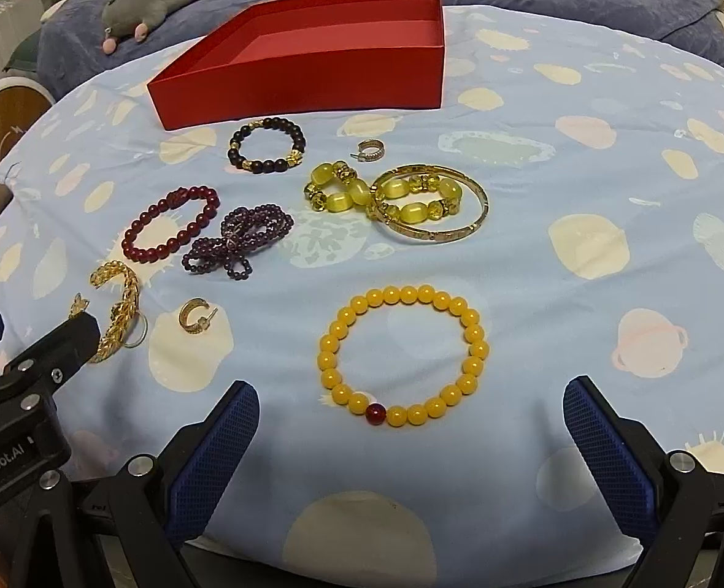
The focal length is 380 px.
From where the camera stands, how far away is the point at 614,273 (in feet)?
0.49

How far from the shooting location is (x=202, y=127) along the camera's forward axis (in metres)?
0.27

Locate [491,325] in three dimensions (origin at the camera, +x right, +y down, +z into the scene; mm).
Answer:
(52, 13, 147)

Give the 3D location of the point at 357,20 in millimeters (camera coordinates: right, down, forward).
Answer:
(-17, -331, 377)

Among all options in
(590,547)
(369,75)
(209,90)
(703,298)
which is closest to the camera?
(590,547)

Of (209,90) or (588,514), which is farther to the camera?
(209,90)

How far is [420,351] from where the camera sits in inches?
5.74

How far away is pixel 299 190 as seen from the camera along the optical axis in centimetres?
20.9

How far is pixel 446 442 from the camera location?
0.409 ft

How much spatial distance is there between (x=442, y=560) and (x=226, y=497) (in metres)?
0.08

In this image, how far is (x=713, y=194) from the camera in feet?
0.56

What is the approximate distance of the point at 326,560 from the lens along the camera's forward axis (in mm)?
107

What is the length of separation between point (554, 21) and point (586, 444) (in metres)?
0.54

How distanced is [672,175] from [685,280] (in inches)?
3.81

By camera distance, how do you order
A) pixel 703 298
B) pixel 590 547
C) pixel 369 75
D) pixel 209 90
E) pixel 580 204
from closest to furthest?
1. pixel 590 547
2. pixel 703 298
3. pixel 580 204
4. pixel 369 75
5. pixel 209 90

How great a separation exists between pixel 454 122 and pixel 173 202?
0.629ft

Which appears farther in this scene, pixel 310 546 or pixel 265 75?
pixel 265 75

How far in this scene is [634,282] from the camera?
146 mm

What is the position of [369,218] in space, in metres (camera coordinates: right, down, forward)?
(0.004, -0.038, 0.190)

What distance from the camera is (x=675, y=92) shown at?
252 mm

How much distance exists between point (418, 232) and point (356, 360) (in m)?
0.06

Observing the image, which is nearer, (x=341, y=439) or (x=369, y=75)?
(x=341, y=439)

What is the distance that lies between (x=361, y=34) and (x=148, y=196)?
0.952 feet
